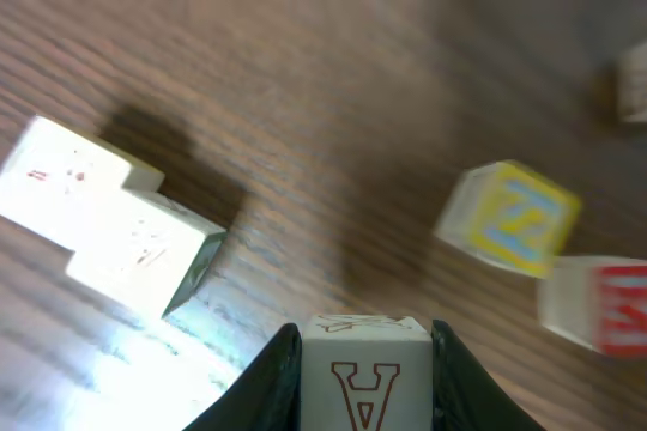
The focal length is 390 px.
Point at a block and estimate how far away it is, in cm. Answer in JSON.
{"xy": [366, 357], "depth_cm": 8.0}
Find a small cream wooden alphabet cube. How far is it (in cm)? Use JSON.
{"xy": [65, 167], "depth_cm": 11.4}
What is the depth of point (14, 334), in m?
0.140
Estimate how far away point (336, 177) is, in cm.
15.4
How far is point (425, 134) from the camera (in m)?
0.158
